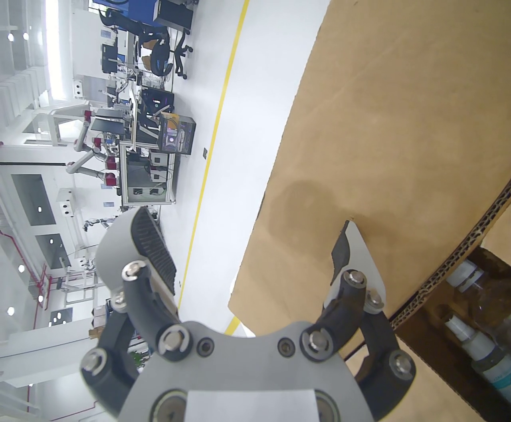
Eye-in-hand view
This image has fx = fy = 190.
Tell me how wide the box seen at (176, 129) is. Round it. The breadth of the box seen at (176, 129) is about 0.4m.
